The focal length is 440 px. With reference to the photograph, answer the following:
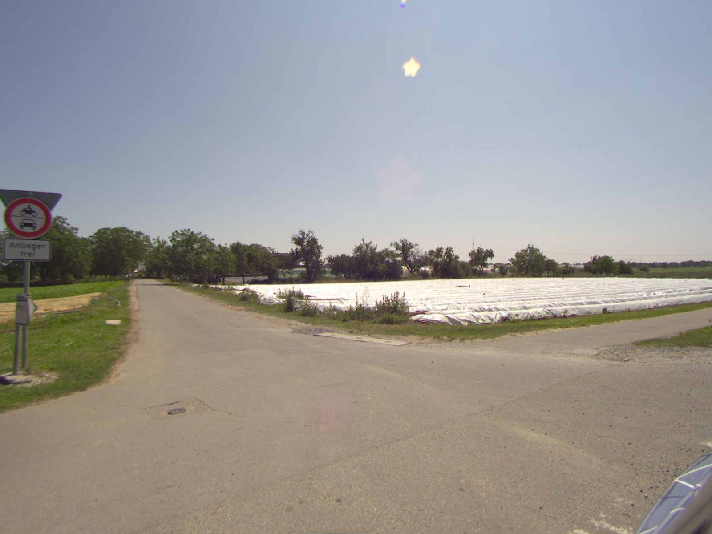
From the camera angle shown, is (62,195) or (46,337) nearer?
(62,195)

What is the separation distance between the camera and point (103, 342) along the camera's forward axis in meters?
9.81

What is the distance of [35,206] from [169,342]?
4438 millimetres

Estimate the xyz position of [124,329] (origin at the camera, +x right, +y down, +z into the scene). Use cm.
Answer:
(-662, 171, 1233)

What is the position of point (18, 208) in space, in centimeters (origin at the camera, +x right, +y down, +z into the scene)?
(-503, -83, 632)

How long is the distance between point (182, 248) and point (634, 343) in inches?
2559

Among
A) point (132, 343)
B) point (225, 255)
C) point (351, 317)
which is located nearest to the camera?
point (132, 343)

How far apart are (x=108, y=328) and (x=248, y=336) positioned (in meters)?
4.44

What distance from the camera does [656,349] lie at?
8.65 meters

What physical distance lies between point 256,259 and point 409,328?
205 feet

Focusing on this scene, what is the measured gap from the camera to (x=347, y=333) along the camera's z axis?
11600 mm

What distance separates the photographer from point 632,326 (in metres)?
13.3

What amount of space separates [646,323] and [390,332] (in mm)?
8342

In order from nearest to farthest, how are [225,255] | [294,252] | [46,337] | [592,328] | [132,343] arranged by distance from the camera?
[132,343] < [46,337] < [592,328] < [225,255] < [294,252]

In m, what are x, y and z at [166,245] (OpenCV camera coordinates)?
(-30.02, -3.23, 68.50)

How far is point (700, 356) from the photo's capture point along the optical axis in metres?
8.26

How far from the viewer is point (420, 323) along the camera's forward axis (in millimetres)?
14304

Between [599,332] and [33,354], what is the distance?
13107 millimetres

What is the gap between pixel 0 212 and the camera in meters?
6.00

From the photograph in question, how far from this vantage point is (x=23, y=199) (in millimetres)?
6346

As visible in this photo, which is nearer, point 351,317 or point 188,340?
point 188,340

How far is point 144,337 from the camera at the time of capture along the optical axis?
35.9 feet

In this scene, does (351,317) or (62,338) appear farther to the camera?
(351,317)
